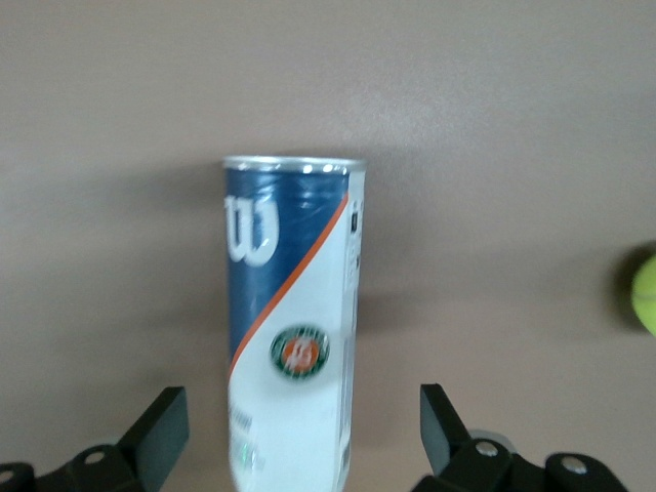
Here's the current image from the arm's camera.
When you look at this photo, can you tell me which of the two, the spot at pixel (122, 78) or the spot at pixel (124, 468), is positioned farther away from the camera that took it? Tell me briefly.
=> The spot at pixel (122, 78), I'd say.
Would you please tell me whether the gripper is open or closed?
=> Open
Is the can at pixel (292, 359) in excess of 50 centimetres from the lens? True or false?
=> false
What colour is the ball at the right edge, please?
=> Yellow-green
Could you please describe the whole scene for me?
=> A cylindrical container with a large letter W and a round logo is in the middle of the view, against a plain, light surface. Two black gripper fingers reach in from the bottom corners. Part of a tennis ball is visible at the right edge.
